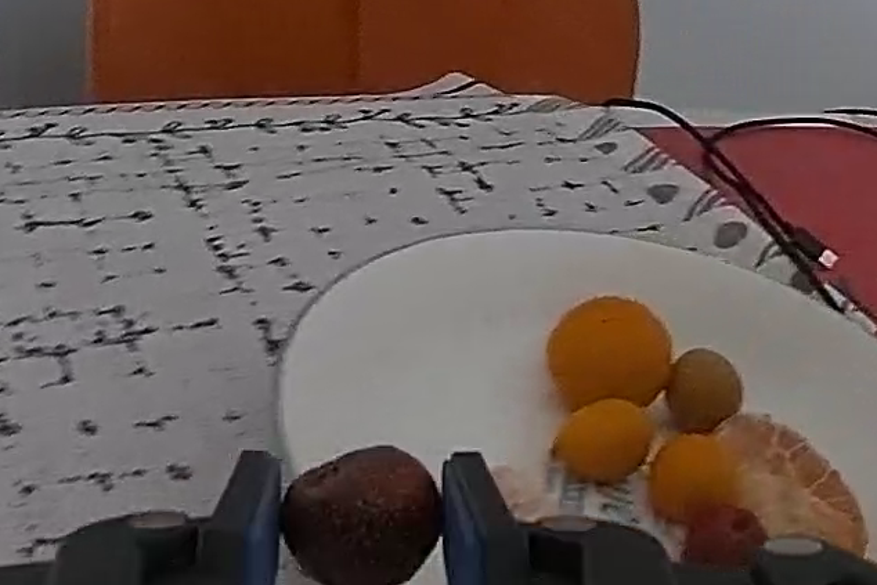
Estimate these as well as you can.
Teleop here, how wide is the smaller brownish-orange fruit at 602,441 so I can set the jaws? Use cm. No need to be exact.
3 centimetres
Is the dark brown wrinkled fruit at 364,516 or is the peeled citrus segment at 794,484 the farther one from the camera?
The peeled citrus segment
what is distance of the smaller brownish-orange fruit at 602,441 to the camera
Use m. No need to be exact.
0.28 metres
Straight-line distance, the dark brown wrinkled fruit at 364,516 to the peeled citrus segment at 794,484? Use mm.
184 millimetres
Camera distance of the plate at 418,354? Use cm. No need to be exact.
30 centimetres
